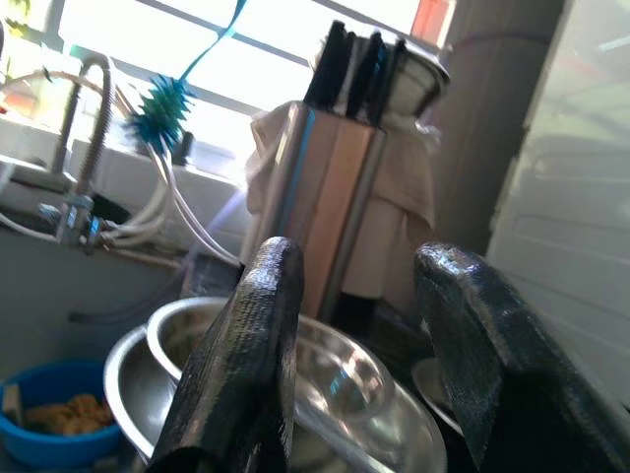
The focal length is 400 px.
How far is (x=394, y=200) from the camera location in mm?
555

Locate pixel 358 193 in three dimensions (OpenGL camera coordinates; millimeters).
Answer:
(45, 39, -430)

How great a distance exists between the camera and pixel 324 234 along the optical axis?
42.7 cm

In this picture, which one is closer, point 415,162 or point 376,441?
point 376,441

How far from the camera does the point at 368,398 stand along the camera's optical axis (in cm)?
24.5

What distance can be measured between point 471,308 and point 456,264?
14 mm

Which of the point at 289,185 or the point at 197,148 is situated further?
the point at 197,148

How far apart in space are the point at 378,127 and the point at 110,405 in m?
0.35

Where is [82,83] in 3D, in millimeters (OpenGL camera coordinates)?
(-313, 195, -520)

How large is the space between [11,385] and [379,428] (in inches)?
19.05

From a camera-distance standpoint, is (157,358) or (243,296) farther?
(157,358)

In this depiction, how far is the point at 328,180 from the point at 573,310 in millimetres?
317

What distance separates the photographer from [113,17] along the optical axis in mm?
597

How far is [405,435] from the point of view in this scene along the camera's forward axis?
23.1 centimetres

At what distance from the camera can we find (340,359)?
0.920 feet

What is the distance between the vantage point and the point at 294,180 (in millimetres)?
419

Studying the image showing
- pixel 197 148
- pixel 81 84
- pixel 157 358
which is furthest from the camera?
pixel 197 148

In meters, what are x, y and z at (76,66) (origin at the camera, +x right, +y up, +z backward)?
(-0.337, 0.227, -0.545)

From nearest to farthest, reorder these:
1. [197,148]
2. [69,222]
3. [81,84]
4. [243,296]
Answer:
1. [243,296]
2. [69,222]
3. [81,84]
4. [197,148]

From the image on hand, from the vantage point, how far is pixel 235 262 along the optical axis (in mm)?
561

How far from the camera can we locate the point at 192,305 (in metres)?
0.26

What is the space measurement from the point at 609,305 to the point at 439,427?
0.27 metres

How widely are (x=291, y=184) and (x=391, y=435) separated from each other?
0.869 ft
